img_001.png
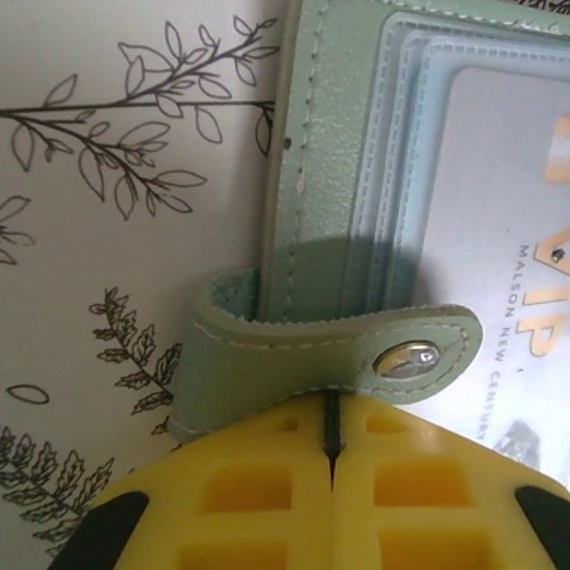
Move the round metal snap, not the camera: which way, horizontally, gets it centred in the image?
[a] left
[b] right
[a] left
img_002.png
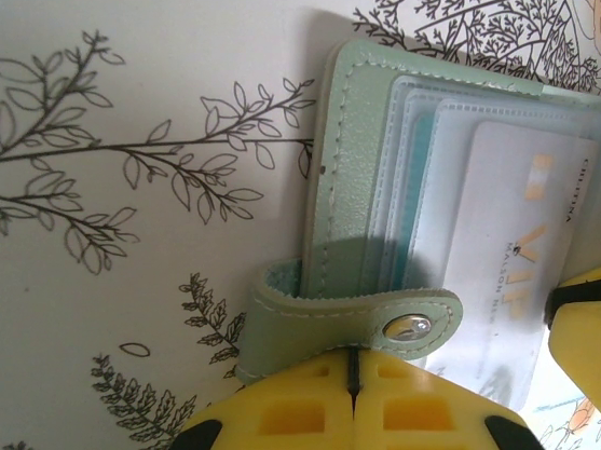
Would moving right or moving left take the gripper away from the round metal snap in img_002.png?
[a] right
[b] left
[b] left
